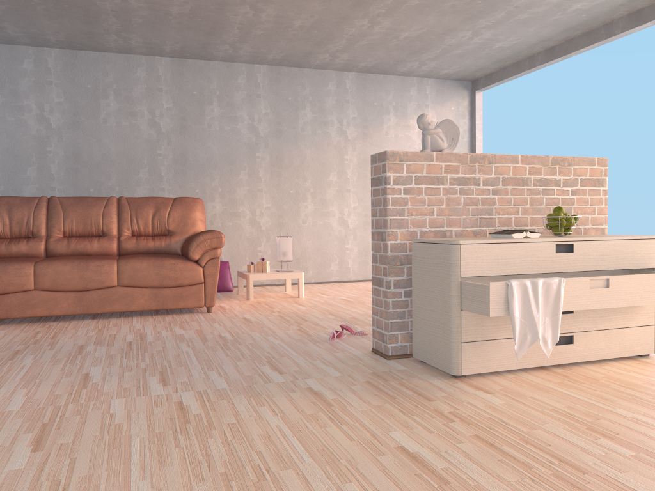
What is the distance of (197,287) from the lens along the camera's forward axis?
4439 mm

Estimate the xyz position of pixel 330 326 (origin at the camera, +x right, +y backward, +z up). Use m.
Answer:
(0.02, -3.84, -0.55)

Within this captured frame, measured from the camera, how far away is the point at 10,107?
217 inches

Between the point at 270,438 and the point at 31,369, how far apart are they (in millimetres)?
1563

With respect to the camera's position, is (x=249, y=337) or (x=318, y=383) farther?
(x=249, y=337)

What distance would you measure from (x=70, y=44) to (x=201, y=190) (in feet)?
6.16

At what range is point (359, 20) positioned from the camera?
496 centimetres

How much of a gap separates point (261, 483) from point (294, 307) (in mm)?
3233

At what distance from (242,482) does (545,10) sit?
4.67 m

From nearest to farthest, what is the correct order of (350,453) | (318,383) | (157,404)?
(350,453) → (157,404) → (318,383)

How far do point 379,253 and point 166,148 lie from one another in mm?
3788

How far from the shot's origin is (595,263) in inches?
107

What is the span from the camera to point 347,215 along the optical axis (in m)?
6.69

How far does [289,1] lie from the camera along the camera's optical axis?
14.8ft

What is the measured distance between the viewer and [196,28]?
16.8 ft

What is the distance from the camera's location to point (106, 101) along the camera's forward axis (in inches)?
228

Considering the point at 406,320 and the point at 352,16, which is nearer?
the point at 406,320

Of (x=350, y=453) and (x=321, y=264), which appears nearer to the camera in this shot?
(x=350, y=453)

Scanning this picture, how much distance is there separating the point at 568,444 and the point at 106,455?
4.64ft

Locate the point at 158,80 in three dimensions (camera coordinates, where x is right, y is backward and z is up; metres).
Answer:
(-1.77, -5.96, 1.73)

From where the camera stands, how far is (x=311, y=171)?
6527mm

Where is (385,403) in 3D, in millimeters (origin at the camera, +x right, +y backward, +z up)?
(222, -2174, -607)

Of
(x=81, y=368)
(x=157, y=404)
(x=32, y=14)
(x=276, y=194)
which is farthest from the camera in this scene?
(x=276, y=194)
